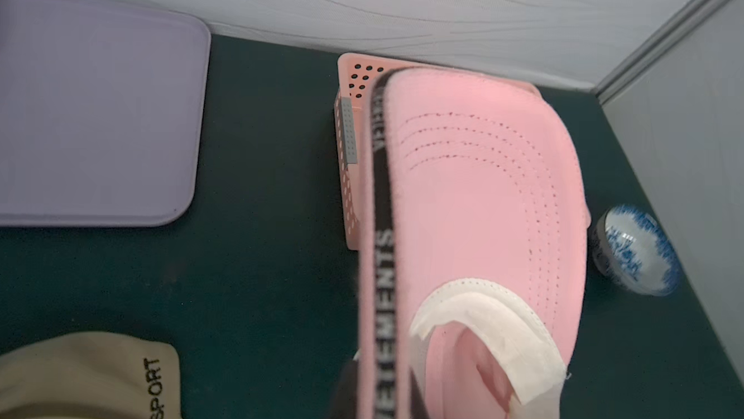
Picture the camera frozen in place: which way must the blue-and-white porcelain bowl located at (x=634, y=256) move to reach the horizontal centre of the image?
Left.

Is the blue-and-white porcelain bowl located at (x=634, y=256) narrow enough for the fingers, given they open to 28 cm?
Yep.

